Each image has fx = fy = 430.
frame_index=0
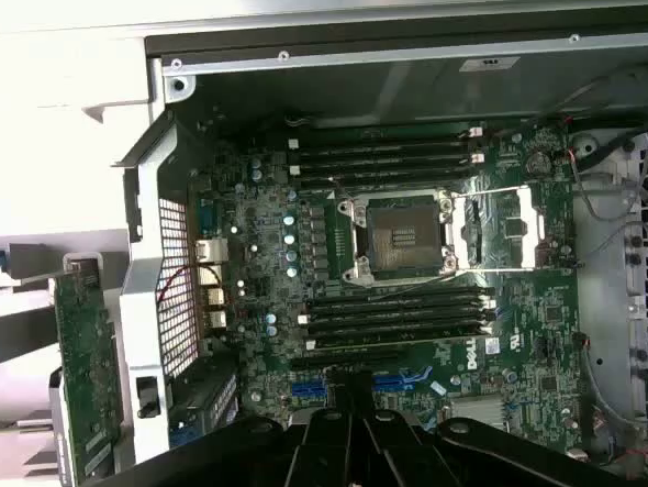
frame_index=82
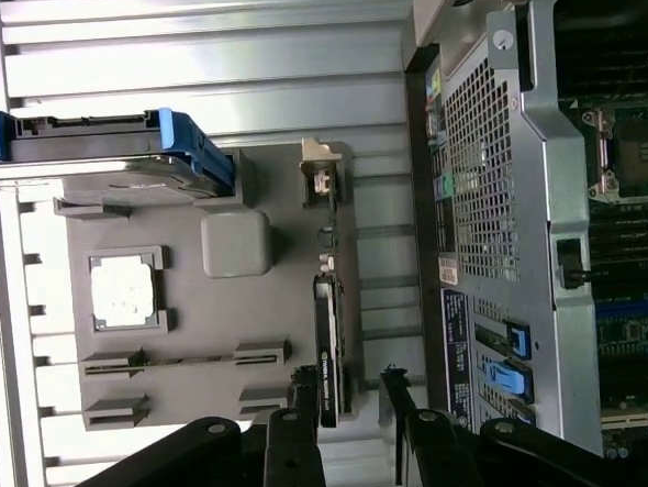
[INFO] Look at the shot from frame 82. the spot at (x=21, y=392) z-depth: 332 mm.
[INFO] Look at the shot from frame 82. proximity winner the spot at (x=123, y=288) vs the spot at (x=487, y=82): The spot at (x=487, y=82).
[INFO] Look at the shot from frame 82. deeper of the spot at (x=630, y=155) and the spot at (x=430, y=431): The spot at (x=630, y=155).
